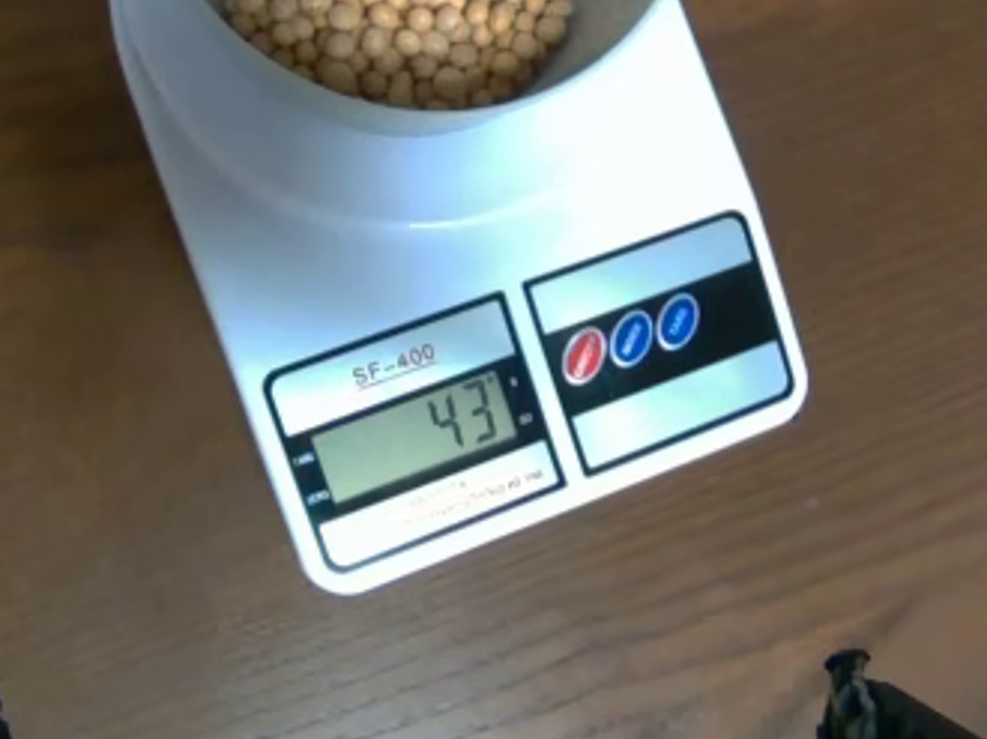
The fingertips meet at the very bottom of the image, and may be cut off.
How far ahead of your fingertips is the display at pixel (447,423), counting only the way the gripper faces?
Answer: About 15.6 centimeters.
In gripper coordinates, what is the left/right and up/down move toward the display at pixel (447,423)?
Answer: It's 0.8 centimeters to the right and 4.9 centimeters down in the gripper's frame.
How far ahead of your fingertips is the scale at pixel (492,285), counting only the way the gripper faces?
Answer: About 17.3 centimeters.
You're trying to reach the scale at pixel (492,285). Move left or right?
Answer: Hmm, right.
